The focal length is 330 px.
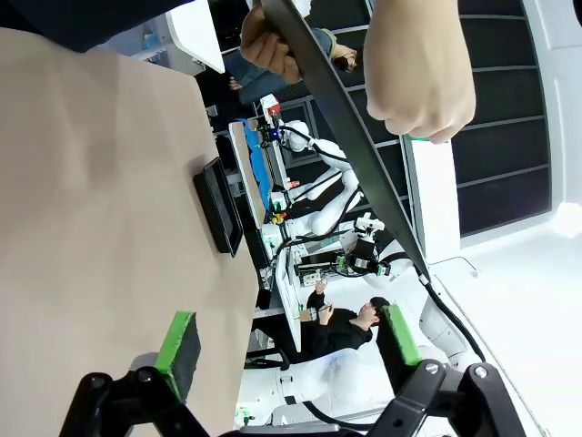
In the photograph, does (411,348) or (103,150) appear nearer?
(411,348)

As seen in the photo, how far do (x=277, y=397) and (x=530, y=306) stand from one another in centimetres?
379.5

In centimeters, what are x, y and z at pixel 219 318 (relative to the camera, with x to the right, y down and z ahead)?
(-12.6, 16.9, 56.5)

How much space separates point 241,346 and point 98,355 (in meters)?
0.424

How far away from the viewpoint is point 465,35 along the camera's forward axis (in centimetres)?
382.1

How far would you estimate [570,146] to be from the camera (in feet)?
12.429

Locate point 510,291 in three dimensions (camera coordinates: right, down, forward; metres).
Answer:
(2.839, 0.878, 3.520)

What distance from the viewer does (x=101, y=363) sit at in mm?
241

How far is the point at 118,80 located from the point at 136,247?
0.226 m

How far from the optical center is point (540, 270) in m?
3.604

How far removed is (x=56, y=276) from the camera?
0.713 feet

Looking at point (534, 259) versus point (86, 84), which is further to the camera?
point (534, 259)

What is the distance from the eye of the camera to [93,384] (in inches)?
3.38

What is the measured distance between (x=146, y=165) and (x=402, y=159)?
4.632m

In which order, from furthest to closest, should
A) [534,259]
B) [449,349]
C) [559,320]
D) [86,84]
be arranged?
[534,259]
[559,320]
[449,349]
[86,84]

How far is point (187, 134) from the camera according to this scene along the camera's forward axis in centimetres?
61.6

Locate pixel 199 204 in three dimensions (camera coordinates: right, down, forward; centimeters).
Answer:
(-17.1, -3.6, 60.6)

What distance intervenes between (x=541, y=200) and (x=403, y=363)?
642.7 centimetres

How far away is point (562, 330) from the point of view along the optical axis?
2.589 meters

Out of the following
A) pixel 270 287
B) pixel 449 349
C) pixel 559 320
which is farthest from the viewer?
pixel 559 320

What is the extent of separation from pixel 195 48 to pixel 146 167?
59.1cm

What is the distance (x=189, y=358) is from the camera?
0.127 meters

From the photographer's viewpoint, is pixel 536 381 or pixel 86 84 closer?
pixel 86 84
